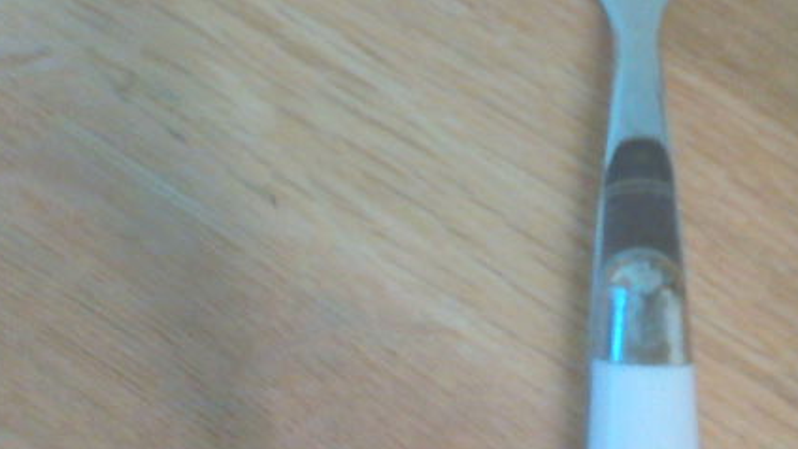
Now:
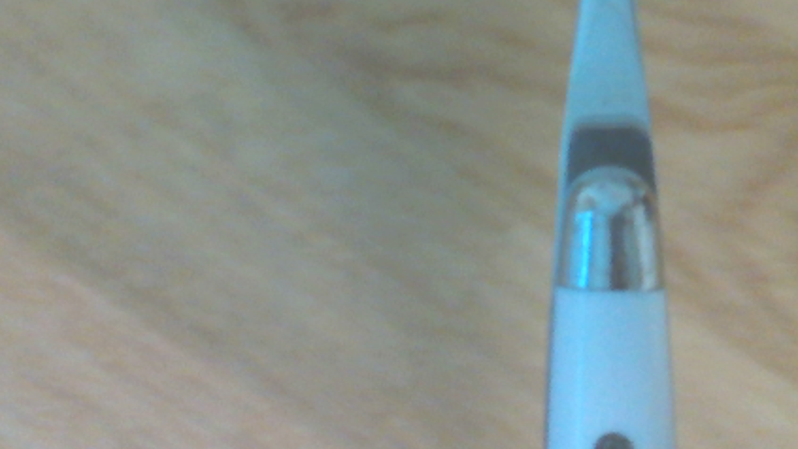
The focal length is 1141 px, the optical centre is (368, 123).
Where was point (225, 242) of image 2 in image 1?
out of view
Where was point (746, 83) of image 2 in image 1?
out of view
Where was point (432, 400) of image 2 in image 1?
out of view
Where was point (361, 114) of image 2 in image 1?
out of view
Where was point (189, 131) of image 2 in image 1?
out of view
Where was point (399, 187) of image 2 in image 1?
out of view
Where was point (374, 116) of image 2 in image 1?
out of view
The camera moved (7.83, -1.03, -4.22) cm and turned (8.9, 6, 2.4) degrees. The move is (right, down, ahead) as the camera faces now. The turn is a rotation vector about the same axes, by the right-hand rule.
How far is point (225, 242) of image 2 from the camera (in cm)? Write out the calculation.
In image 1: out of view, so can't triangulate
Depth ~ 20.4 cm
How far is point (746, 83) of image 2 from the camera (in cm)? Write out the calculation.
In image 1: out of view, so can't triangulate
Depth ~ 20.8 cm
